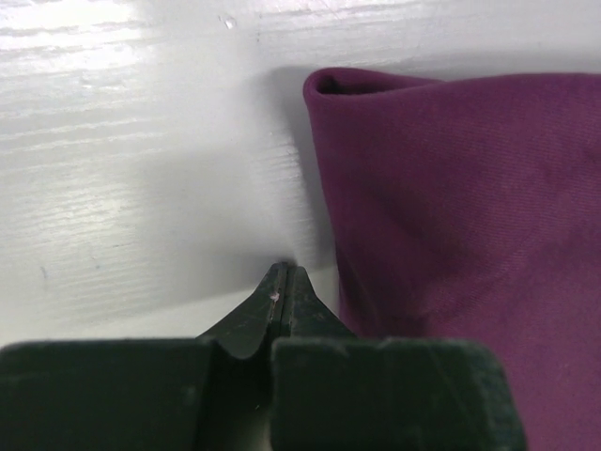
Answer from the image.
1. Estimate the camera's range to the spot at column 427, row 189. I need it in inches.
3.5
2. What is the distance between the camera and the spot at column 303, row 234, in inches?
5.6
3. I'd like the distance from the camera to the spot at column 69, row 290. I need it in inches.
5.1
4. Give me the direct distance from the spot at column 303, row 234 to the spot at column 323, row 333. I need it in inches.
2.6
